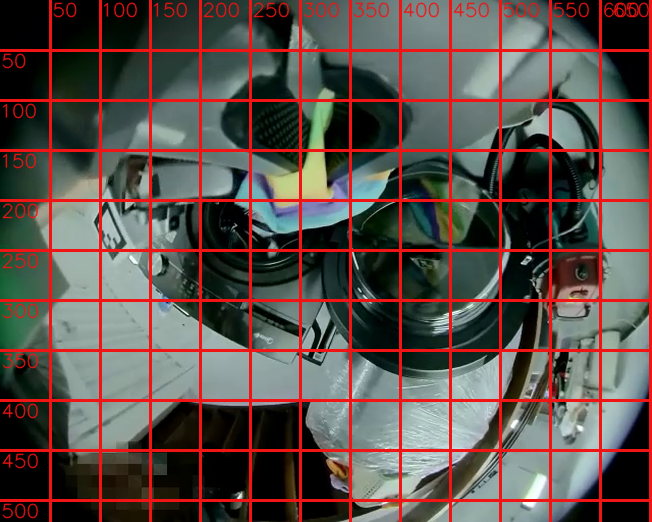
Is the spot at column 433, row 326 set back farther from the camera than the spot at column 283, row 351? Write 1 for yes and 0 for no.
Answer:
0
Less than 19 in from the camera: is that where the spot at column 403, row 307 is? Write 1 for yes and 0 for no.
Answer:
1
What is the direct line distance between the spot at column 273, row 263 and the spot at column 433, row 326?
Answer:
15.5 in.
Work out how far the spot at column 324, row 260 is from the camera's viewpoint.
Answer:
15.7 in.
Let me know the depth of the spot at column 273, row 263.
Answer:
16.5 in.
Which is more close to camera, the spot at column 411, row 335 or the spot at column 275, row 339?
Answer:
The spot at column 411, row 335.
